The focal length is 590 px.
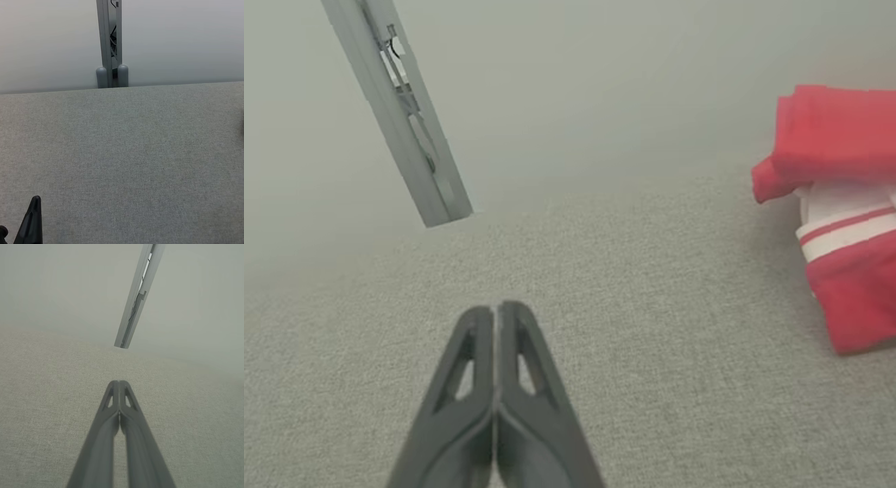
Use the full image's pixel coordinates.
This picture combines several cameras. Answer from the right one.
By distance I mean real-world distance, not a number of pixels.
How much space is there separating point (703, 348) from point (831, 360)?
49 mm

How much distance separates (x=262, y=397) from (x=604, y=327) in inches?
8.01

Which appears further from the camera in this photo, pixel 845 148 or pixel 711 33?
pixel 711 33

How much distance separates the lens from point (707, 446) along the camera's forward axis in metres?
0.225

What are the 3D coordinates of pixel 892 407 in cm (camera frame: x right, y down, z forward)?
(11.3, 5.8, 22.4)

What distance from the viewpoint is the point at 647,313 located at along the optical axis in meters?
0.299

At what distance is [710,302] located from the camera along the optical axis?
0.294m

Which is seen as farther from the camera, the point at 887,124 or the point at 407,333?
the point at 407,333

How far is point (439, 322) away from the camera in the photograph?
13.43 inches

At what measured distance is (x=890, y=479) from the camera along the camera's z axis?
0.202 meters

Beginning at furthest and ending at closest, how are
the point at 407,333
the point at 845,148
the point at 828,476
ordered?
the point at 407,333, the point at 845,148, the point at 828,476

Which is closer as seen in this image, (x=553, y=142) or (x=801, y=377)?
(x=801, y=377)

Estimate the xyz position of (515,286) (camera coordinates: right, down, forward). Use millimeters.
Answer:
(-34, 26, 354)

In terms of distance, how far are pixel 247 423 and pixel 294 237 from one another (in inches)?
17.56

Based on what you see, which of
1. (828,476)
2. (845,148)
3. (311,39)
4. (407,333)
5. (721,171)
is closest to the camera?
(828,476)

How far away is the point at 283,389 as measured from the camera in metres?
0.323

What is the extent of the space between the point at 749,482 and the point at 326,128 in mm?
575

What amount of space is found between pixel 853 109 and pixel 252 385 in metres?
0.363

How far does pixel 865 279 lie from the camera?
24.1cm

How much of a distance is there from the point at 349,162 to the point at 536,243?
35.8 centimetres

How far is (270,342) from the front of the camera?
37.6 cm

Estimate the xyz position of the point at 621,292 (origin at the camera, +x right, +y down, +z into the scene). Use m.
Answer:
(0.026, 0.026, 0.320)

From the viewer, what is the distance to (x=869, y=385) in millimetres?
234
